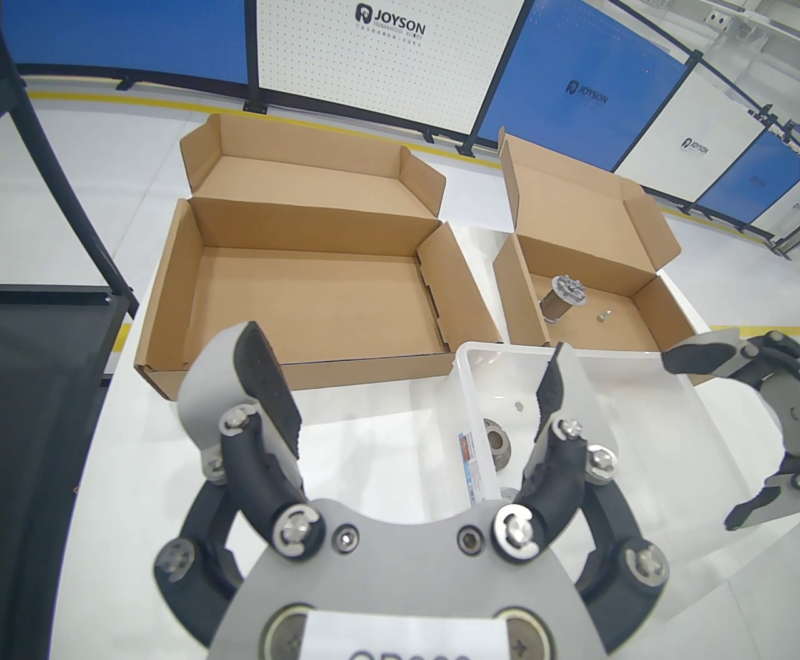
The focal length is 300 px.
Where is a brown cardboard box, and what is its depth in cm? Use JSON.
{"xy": [315, 234], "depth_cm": 39.3}
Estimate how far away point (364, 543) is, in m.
0.061
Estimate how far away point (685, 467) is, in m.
0.314
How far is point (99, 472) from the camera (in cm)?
22.7
